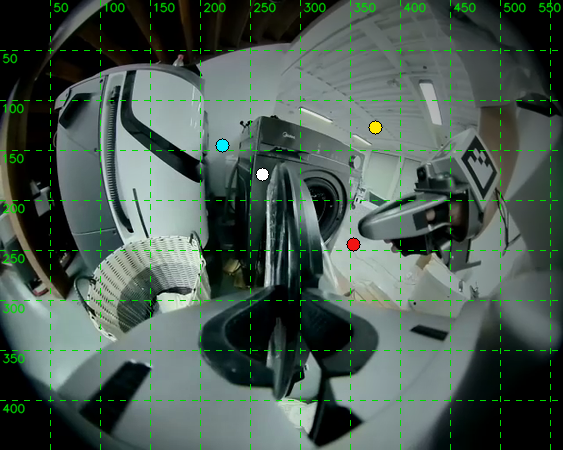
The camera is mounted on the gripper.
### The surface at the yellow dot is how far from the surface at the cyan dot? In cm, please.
429 cm

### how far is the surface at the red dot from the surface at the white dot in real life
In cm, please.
222 cm

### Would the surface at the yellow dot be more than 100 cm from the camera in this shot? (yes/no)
Yes

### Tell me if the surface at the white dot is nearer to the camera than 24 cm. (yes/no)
No

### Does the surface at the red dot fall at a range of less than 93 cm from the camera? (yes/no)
No

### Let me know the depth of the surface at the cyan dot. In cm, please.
142 cm

